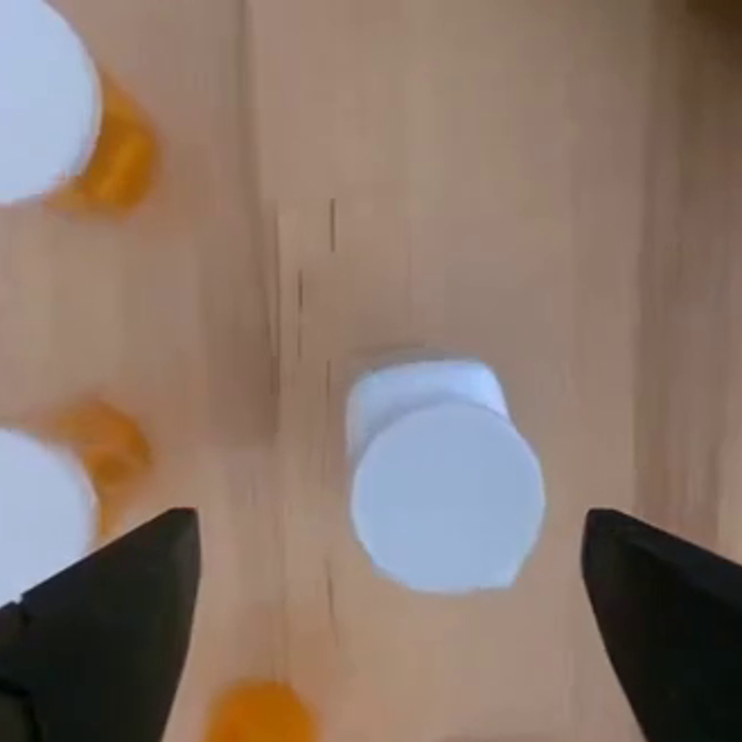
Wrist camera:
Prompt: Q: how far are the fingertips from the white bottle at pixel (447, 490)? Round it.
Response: 4 cm

